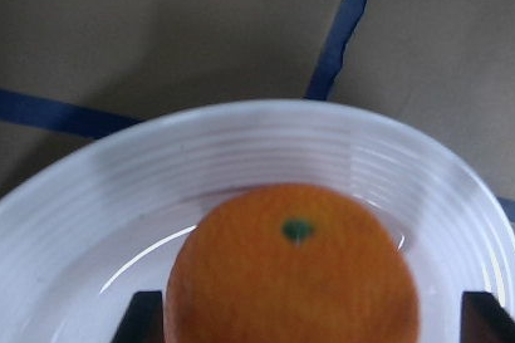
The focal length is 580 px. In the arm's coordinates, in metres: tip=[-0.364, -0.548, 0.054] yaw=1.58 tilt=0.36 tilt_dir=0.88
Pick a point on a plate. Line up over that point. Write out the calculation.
Plate: at (27, 298)
Spot straight below the gripper: (308, 315)
Offset right in the picture ≈ -0.076 m
Offset up in the picture ≈ 0.000 m
Picture right, in the arm's axes = (cos(yaw), sin(yaw)) = (cos(1.58), sin(1.58)) = (-0.009, 1.000)
Picture up, in the arm's axes = (-sin(yaw), cos(yaw)) = (-1.000, -0.009)
Move = offset right * picture right + offset up * picture up = -0.076 * (-0.009, 1.000) + 0.000 * (-1.000, -0.009) = (0.001, -0.076) m
Goal = tip + move = (-0.364, -0.548) + (0.001, -0.076) = (-0.363, -0.624) m
Length of the move = sqrt(0.001^2 + (-0.076)^2) = 0.076 m
Lined up before moving (within 0.02 m)? 0.076 >= 0.02, so no
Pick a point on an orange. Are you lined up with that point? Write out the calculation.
Orange: at (292, 304)
Spot straight below the gripper: (308, 315)
Offset right in the picture ≈ -0.007 m
Offset up in the picture ≈ 0.010 m
Picture right, in the arm's axes = (cos(yaw), sin(yaw)) = (cos(1.58), sin(1.58)) = (-0.009, 1.000)
Picture up, in the arm's axes = (-sin(yaw), cos(yaw)) = (-1.000, -0.009)
Move = offset right * picture right + offset up * picture up = -0.007 * (-0.009, 1.000) + 0.010 * (-1.000, -0.009) = (-0.010, -0.007) m
Goal = tip + move = (-0.364, -0.548) + (-0.010, -0.007) = (-0.374, -0.555) m
Length of the move = sqrt((-0.010)^2 + (-0.007)^2) = 0.012 m
Lined up (within 0.02 m)? 0.012 < 0.02, so yes
